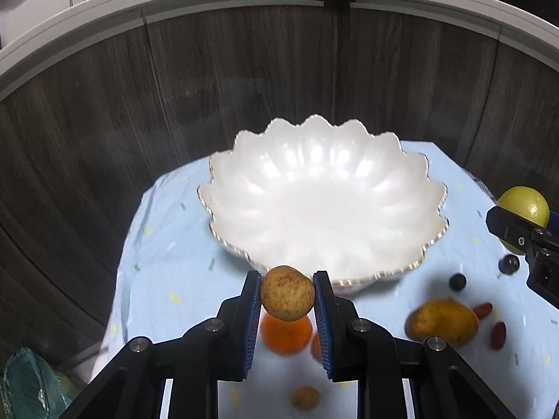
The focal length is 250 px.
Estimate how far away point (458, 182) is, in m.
0.352
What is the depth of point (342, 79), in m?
0.577
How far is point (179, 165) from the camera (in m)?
0.457
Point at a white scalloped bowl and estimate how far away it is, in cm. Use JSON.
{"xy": [313, 195], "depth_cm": 34.2}
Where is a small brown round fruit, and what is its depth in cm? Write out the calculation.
Pixel: (286, 291)
Opposite edges: (262, 278), (310, 310)
Apparent size = sqrt((310 - 262)^2 + (310 - 278)^2) = 58 px
Physical size ≈ 2.6 cm
Distance = focal length * physical size / apparent size = 250 * 2.6 / 58 = 11.2 cm
